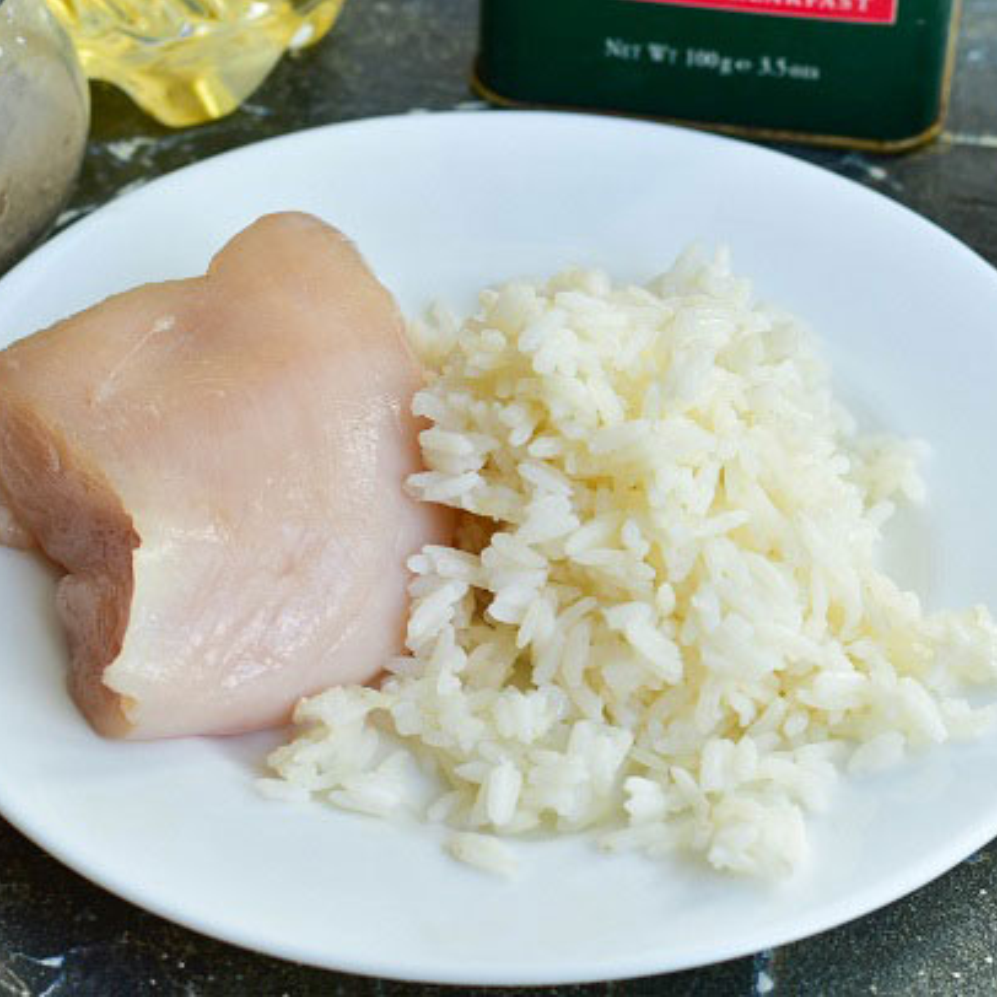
> Checking: how far is the raw chicken breast fillet from my camera right now (centimeters)? Round it. Tell me briefly.
Along the camera's viewing axis, the raw chicken breast fillet is 49 cm out.
> How far should the jaws open to grab the cooked white rice (centimeters)? Round it. Tell me briefly.
For the cooked white rice, the width is 9 cm.
> How far does the cooked white rice lie from the point of view of this shot (centimeters)? Round it. Tell me briefly.
The cooked white rice lies at roughly 48 cm from the camera.
